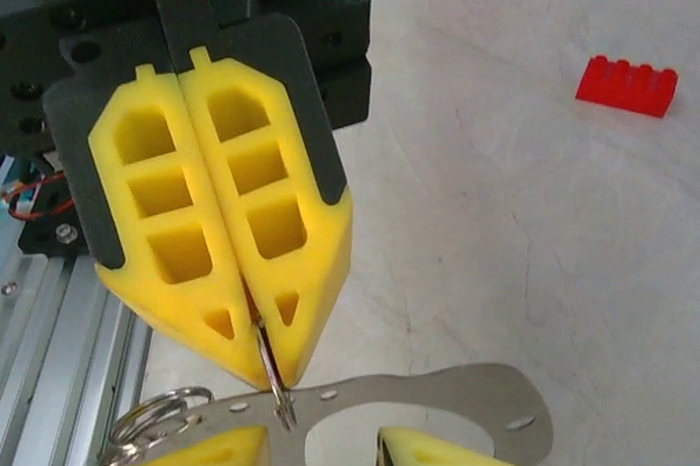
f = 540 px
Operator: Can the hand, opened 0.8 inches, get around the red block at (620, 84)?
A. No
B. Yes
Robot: A.
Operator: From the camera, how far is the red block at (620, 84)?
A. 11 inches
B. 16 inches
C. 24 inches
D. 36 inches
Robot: B.
